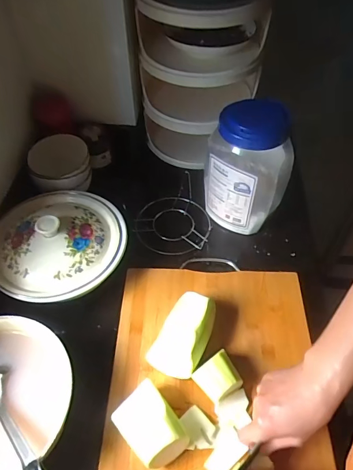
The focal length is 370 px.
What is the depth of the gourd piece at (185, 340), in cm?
52.9
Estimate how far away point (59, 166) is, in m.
0.66
